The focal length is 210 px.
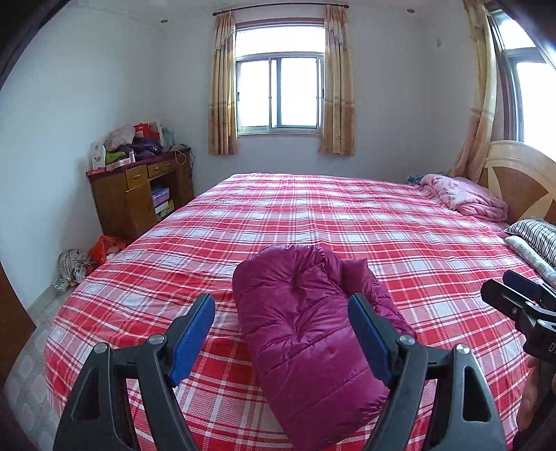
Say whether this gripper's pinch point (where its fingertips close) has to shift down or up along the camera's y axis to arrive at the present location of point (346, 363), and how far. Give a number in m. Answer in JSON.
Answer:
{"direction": "down", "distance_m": 0.098}

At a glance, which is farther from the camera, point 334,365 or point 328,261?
point 328,261

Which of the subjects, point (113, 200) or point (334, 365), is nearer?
point (334, 365)

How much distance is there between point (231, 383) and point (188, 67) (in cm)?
289.6

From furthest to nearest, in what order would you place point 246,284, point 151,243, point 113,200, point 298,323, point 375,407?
point 113,200, point 151,243, point 246,284, point 298,323, point 375,407

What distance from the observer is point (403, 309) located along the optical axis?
35.7 cm

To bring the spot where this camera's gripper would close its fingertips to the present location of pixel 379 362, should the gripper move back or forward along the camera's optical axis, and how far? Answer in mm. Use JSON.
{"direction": "back", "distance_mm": 63}

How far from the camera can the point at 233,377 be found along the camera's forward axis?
24.6 centimetres

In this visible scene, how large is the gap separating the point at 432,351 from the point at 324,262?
0.274 meters

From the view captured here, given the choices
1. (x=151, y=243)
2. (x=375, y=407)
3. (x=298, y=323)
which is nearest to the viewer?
(x=375, y=407)

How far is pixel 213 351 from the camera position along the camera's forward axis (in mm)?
281

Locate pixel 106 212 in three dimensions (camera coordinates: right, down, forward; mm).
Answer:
(-1557, -243, 1447)

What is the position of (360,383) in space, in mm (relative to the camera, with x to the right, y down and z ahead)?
(81, 147, 171)

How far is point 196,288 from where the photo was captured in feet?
1.348

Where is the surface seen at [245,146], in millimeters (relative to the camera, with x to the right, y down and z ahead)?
(-377, -1009, 2171)

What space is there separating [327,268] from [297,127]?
2.127 metres

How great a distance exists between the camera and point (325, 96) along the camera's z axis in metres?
1.750

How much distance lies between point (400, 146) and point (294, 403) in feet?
8.030

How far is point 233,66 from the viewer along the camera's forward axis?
1697mm

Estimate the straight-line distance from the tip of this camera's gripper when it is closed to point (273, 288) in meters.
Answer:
0.177

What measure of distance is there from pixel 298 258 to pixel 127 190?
64.70 inches

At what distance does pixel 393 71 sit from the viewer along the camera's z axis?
4.994ft

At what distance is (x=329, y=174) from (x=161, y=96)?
7.557 ft

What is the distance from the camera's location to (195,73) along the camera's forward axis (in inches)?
70.53

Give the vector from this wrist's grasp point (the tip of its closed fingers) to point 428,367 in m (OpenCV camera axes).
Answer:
(0.058, 0.015, -0.074)

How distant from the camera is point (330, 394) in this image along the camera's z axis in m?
0.169

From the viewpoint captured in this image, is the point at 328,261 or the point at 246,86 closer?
the point at 328,261
